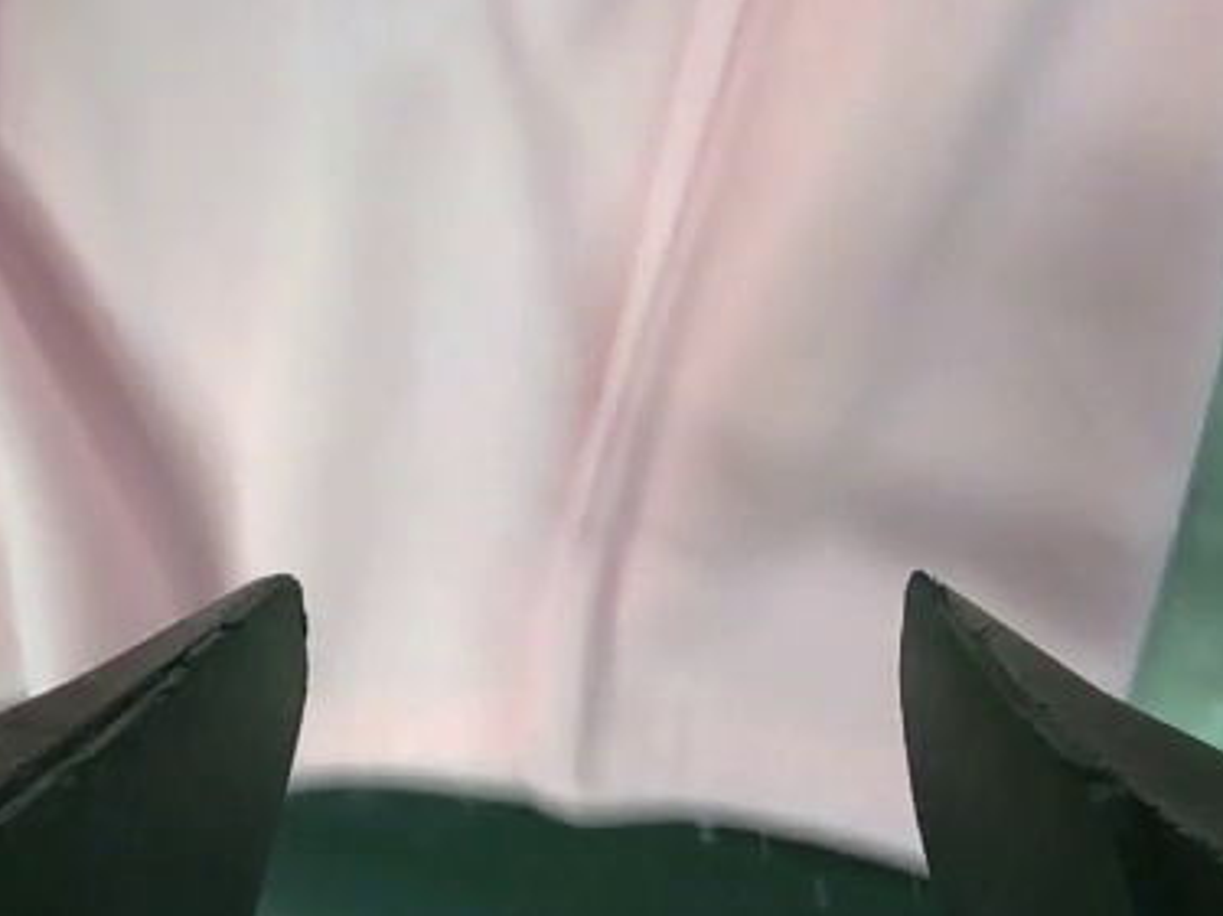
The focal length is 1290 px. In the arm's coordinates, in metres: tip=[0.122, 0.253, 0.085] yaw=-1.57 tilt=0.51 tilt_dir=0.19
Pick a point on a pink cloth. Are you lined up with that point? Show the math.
Pink cloth: at (598, 177)
Where the gripper would land: (663, 401)
Gap right in the image ≈ -0.011 m
Gap up in the image ≈ 0.038 m
Image right, in the arm's axes = (cos(yaw), sin(yaw)) = (cos(-1.57), sin(-1.57)) = (0.001, -1.000)
Image up, in the arm's axes = (-sin(yaw), cos(yaw)) = (1.000, 0.001)
Move = gap right · image right + gap up · image up = -0.011 · (0.001, -1.000) + 0.038 · (1.000, 0.001) = (0.038, 0.011) m
New position = tip + move = (0.122, 0.253) + (0.038, 0.011) = (0.160, 0.264) m
Length of the move = √(0.038² + 0.011²) = 0.040 m
Lined up (within 0.02 m)? 0.040 ≥ 0.02, so no
